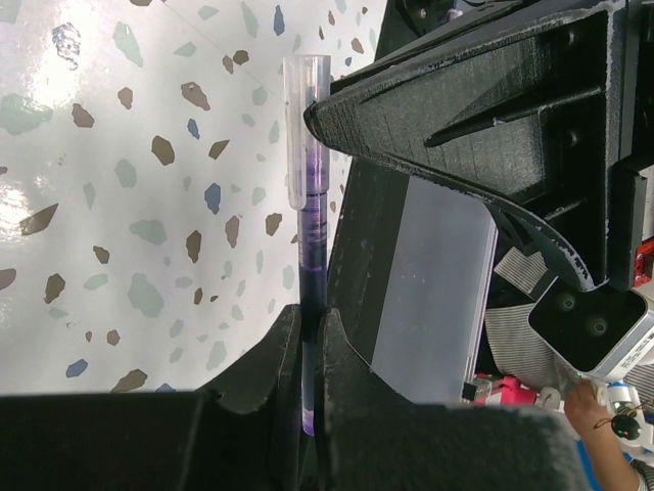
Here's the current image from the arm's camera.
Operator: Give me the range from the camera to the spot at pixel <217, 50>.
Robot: Somewhere near 23.8 centimetres.
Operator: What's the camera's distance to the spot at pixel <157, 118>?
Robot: It's 21.2 centimetres away.
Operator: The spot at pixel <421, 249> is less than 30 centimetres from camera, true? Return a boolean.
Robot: False
